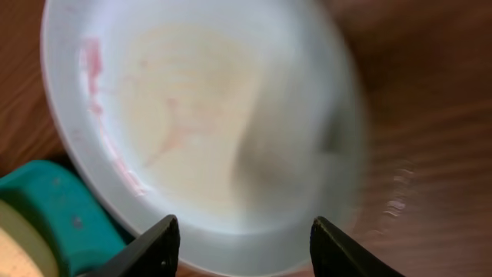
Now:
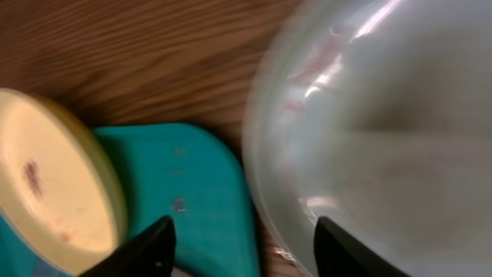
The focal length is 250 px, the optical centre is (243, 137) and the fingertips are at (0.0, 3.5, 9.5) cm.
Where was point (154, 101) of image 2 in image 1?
[23, 149]
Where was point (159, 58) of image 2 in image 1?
[9, 113]
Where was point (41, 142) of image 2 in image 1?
out of view
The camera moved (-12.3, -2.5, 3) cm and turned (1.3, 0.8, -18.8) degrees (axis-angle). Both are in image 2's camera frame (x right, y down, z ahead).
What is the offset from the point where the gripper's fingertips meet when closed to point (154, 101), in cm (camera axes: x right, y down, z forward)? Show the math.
Same point in image 1: (23, 149)
Lens distortion: small
Without the rotation = (23, 149) rotated by (-1.3, -0.8, 18.8) degrees = (24, 82)
Disparity in x = 24 - 154 = -130 px
Pixels from centre = 24 - 243 = -219 px
Depth = (focal length * move right - pixels from centre * move ahead) / disparity = (250 * (-12.3) - (-219) * 3) / (-130) = (-3075 - (-657)) / (-130) = -2418 / (-130) = 18.6 cm
Right of the camera = (x - centre x) * depth / focal length = (154 - 243) * 18.6 / 250 = -6.6 cm
Down from the camera = (y - centre y) * depth / focal length = (101 - 137) * 18.6 / 250 = -2.7 cm
Offset = (right, down, depth) - fingertips = (-6.6, -2.7, 18.6) - (0.0, 3.5, 9.5) = (-6.6, -6.2, 9.1) cm
Is that point where the fingertips would close? no
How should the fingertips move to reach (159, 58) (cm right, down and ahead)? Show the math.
Same point in image 1: (9, 113)
Lens distortion: small
Without the rotation = (9, 113) rotated by (-1.3, -0.8, 18.8) degrees = (23, 43)
Disparity in x = 23 - 159 = -136 px
Pixels from centre = 23 - 243 = -220 px
Depth = (focal length * move right - pixels from centre * move ahead) / disparity = (250 * (-12.3) - (-220) * 3) / (-136) = (-3075 - (-660)) / (-136) = -2415 / (-136) = 17.8 cm
Right of the camera = (x - centre x) * depth / focal length = (159 - 243) * 17.8 / 250 = -6.0 cm
Down from the camera = (y - centre y) * depth / focal length = (58 - 137) * 17.8 / 250 = -5.6 cm
Offset = (right, down, depth) - fingertips = (-6.0, -5.6, 17.8) - (0.0, 3.5, 9.5) = (-6.0, -9.1, 8.3) cm
Is that point where the fingertips would close? no
